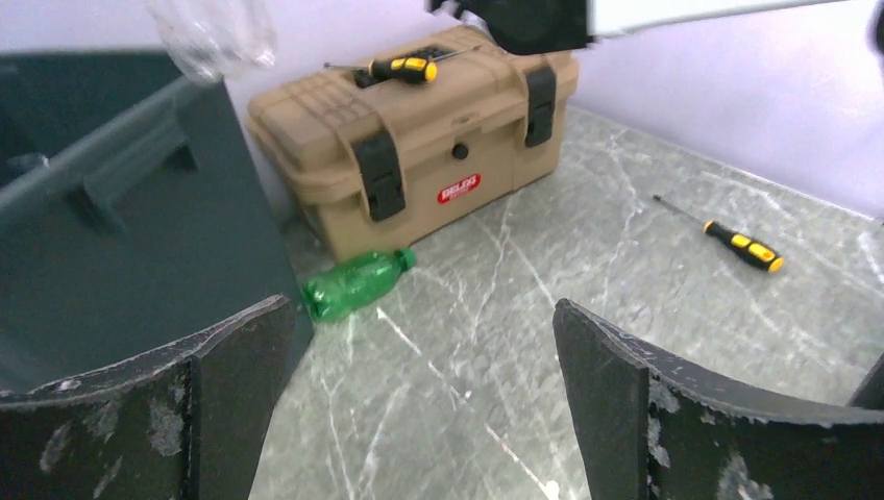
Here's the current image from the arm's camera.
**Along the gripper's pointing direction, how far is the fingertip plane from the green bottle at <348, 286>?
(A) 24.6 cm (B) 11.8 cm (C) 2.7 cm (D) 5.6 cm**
A

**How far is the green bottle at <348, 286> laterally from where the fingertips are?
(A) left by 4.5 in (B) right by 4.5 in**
A

